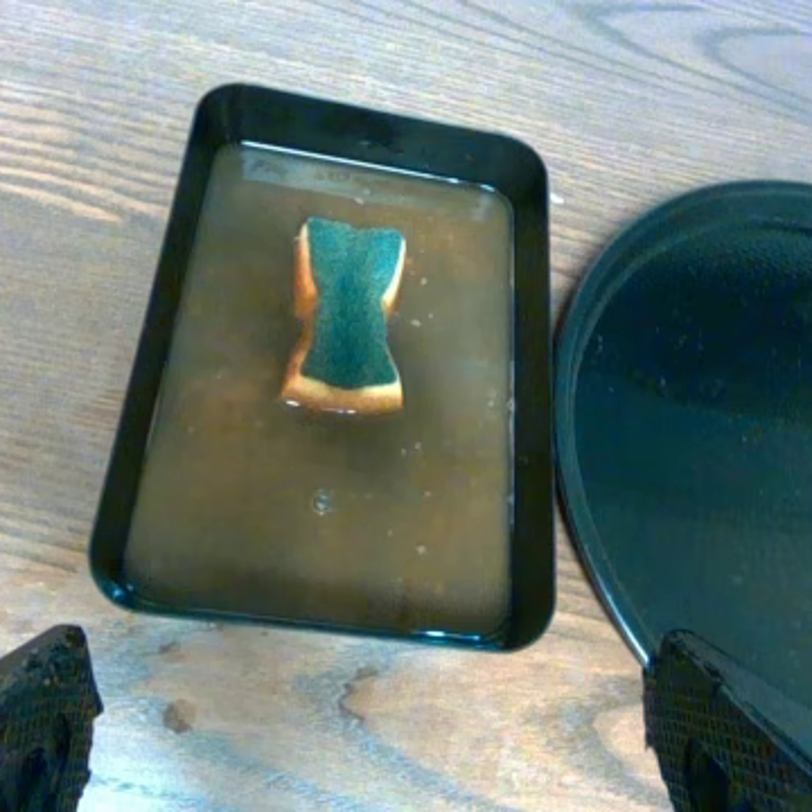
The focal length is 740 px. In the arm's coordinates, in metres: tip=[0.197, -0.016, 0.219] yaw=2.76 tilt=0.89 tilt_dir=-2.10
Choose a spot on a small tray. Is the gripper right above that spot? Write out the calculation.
Small tray: at (334, 522)
Where the gripper would land: (267, 712)
Gap right in the image ~ 0.025 m
Gap up in the image ~ 0.080 m
Image right, in the arm's axes = (cos(yaw), sin(yaw)) = (cos(2.76), sin(2.76)) = (-0.928, 0.372)
Image up, in the arm's axes = (-sin(yaw), cos(yaw)) = (-0.372, -0.928)
Move = gap right * image right + gap up * image up = 0.025 * (-0.928, 0.372) + 0.080 * (-0.372, -0.928) = (-0.053, -0.065) m
Goal = tip + move = (0.197, -0.016) + (-0.053, -0.065) = (0.144, -0.081) m
Distance to move = sqrt((-0.053)**2 + (-0.065)**2) = 0.084 m
Lined up (within 0.02 m)? 0.084 >= 0.02, so no
